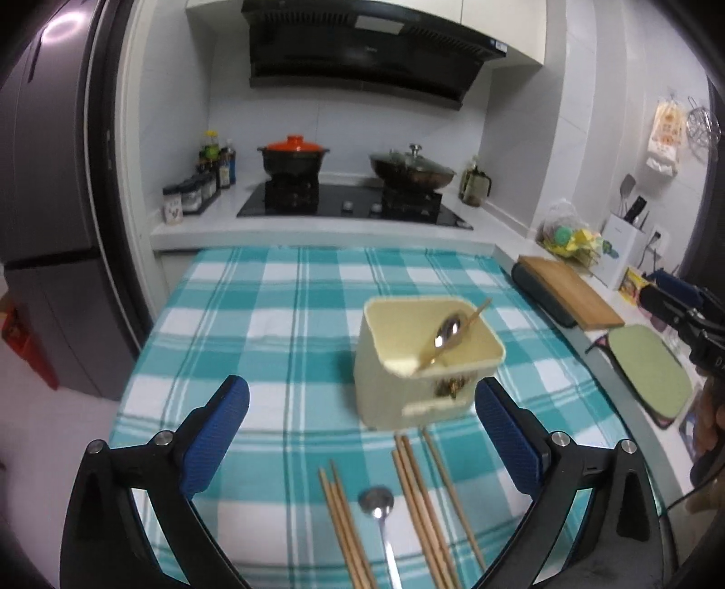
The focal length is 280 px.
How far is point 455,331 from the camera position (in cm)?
37.6

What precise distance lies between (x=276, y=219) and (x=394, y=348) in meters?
0.510

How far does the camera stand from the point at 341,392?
1.238ft

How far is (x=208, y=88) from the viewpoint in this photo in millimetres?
765

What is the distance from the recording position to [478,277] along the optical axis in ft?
2.328

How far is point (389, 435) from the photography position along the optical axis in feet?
1.080

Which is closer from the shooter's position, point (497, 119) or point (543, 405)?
point (543, 405)

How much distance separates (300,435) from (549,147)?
1100mm

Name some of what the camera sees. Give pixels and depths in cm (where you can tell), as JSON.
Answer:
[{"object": "desk", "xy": [281, 317], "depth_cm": 49.0}, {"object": "cream holder box", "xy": [426, 362]}]

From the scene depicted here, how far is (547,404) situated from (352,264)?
519 millimetres

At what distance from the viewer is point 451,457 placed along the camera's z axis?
306 millimetres

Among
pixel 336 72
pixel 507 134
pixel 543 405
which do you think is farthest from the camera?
pixel 507 134

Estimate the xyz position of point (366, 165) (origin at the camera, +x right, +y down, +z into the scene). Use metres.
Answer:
(0.027, -0.597, 1.144)

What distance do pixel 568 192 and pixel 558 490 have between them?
1.160 meters

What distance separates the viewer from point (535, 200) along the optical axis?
0.833 m

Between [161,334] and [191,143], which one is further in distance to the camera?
[191,143]

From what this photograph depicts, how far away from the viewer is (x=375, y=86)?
0.863 meters

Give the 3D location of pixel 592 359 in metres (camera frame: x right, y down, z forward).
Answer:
(0.488, 0.125, 0.427)
